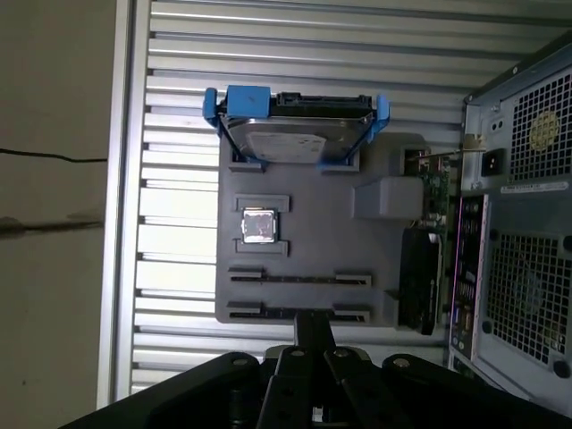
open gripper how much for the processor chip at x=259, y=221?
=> 3.5 cm.
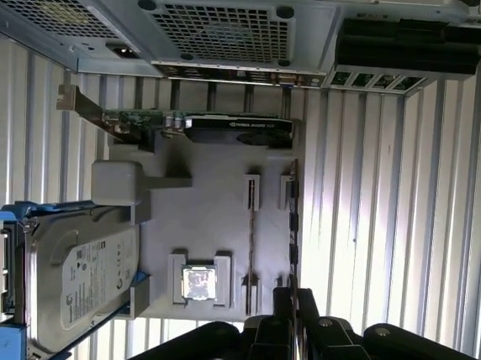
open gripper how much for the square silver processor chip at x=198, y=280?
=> 3.5 cm.
